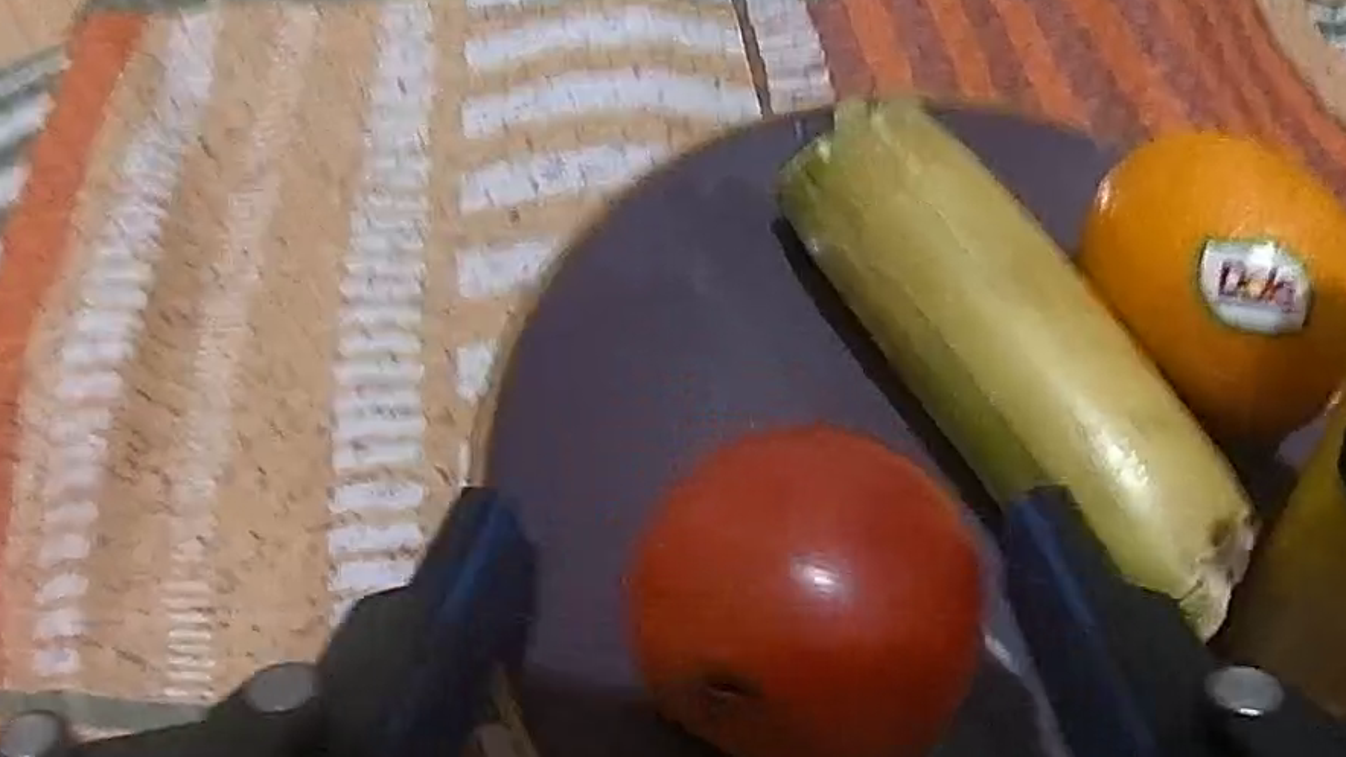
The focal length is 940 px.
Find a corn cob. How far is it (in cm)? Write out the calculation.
Position in the image: (973, 303)
Edges: (946, 433), (1104, 307)
Size in the image = √((1104 - 946)² + (433 - 307)²) = 202 px
Actual size ≈ 3.5 cm
Distance from the camera = focal length × actual size / size in the image = 940 × 3.5 / 202 = 16.3 cm
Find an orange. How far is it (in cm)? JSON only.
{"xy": [1243, 276], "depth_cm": 13.9}
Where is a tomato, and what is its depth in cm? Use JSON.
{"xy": [804, 578], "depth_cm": 10.3}
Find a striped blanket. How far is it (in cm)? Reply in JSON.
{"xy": [76, 344], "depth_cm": 15.1}
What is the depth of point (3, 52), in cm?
20.0
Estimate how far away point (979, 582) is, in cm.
11.4
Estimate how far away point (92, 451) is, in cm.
13.9
